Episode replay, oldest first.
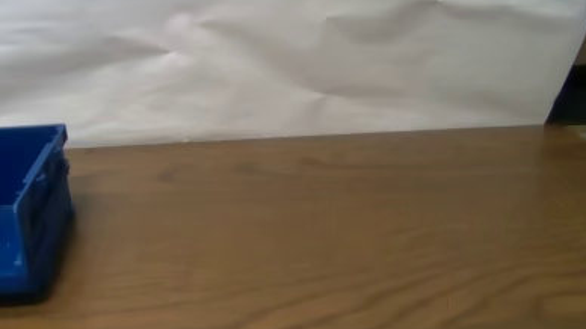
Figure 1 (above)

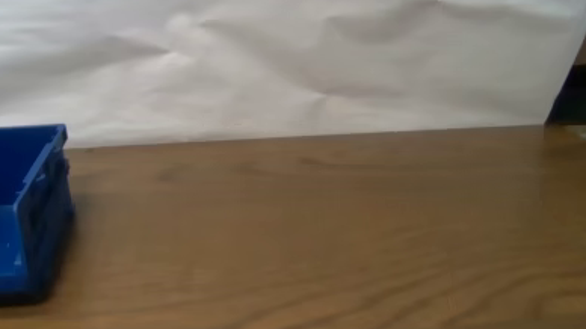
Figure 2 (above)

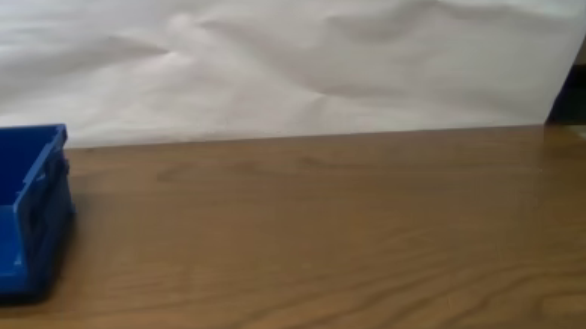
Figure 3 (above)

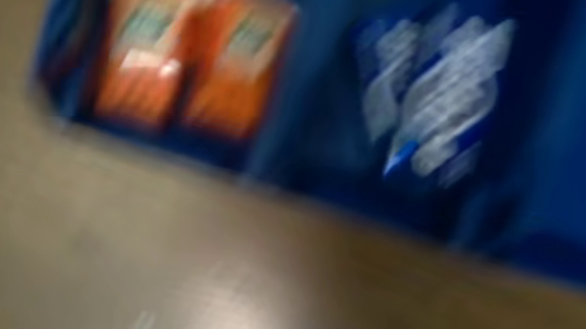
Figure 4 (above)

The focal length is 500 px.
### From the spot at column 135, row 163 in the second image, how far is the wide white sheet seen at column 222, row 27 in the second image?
roughly 7.2 inches

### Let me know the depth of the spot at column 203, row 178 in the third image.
roughly 21.0 inches

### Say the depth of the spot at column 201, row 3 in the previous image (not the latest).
roughly 21.5 inches

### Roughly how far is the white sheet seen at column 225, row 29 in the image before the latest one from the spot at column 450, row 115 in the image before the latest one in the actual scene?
roughly 12.7 inches

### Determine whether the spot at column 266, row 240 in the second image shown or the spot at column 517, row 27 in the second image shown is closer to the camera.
the spot at column 266, row 240 in the second image shown

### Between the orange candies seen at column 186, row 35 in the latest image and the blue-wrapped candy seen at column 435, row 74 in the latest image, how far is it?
roughly 4.5 inches

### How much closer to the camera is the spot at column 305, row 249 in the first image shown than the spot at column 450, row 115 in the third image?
10.3 inches

